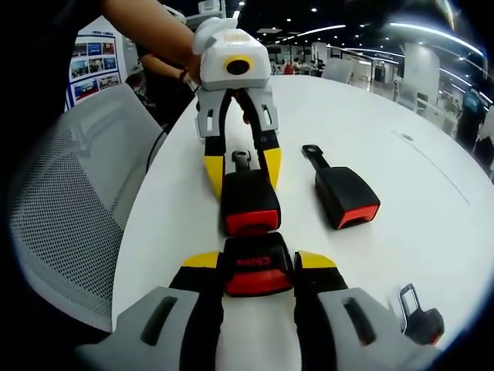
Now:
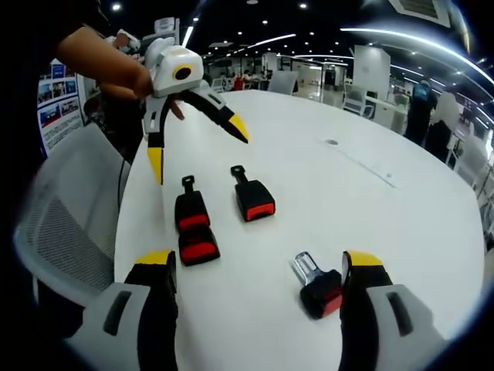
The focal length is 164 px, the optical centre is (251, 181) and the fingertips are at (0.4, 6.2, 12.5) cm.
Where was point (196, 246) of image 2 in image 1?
[257, 273]
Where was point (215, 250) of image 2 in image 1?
[287, 280]
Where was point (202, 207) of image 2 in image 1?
[270, 198]
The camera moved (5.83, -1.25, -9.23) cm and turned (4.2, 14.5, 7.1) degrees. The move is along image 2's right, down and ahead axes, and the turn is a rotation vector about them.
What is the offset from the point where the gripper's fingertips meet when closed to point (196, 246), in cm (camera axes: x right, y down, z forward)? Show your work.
Match in image 1: (257, 273)
Lens distortion: large, but it mostly cancels out here
With the camera's turn undone = (257, 273) rotated by (-4.2, -14.5, -7.1) degrees = (227, 292)
Shift in y = 292 - 246 = 46 px
Pixels from centre = 292 - 181 = 111 px
Depth = (focal length * move down - pixels from centre * move ahead) / shift = (164 * (-1.25) - 111 * (-9.23)) / 46 = (-205 - (-1024.53)) / 46 = 819.53 / 46 = 17.8 cm
Right of the camera ~ -6.6 cm
Down from the camera ~ 7.8 cm
Offset = (right, down, depth) - fingertips = (-6.6, 7.8, 17.8) - (0.4, 6.2, 12.5) = (-7.0, 1.6, 5.3) cm
Between the fingers? no
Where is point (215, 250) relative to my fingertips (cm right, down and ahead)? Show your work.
Match in image 1: (287, 280)
Lens distortion: too large to triangulate
Depth by eye ~ 18.8 cm
Right of the camera ~ -4.5 cm
Down from the camera ~ 8.6 cm
Offset = (right, down, depth) - fingertips = (-4.5, 8.6, 18.8) - (0.4, 6.2, 12.5) = (-4.9, 2.4, 6.3) cm
Between the fingers? no
